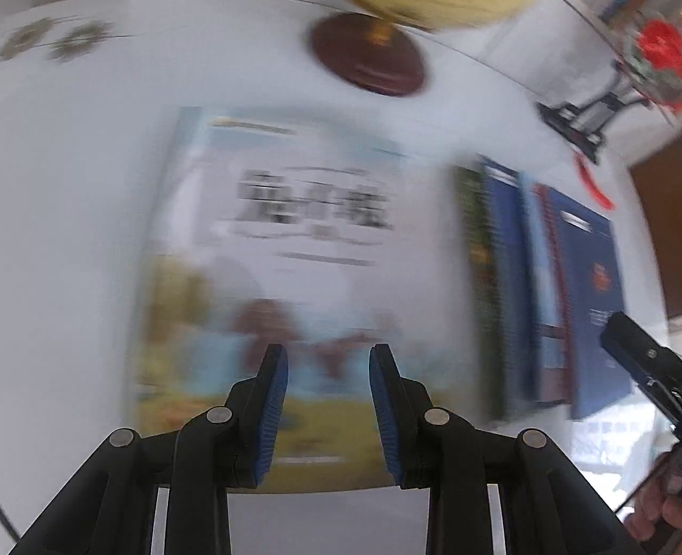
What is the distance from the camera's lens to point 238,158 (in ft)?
0.605

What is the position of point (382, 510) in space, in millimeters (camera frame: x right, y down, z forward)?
(29, 154, 177)

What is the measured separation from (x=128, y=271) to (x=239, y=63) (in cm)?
20.4

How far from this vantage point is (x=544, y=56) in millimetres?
345

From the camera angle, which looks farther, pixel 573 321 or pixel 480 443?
pixel 573 321

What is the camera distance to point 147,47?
21.4 cm

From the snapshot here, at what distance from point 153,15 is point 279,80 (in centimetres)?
18.6

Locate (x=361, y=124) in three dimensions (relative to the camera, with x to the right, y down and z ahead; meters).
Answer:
(0.019, -0.129, 0.258)

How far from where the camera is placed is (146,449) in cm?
6.7

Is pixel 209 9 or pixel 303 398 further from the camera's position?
pixel 209 9

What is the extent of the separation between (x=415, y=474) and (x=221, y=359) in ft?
0.364

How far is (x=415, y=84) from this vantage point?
0.287 m

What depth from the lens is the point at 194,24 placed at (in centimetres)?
23.8

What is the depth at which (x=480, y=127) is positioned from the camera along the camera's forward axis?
1.045ft

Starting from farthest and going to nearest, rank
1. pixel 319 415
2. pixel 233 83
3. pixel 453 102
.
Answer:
pixel 453 102 > pixel 233 83 > pixel 319 415

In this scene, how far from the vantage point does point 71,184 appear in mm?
166

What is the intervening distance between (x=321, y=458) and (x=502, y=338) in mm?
162

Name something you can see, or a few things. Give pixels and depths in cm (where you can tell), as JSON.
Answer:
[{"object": "white table", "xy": [35, 233]}, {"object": "pale rabbit-cover book", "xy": [287, 244], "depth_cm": 18.0}]
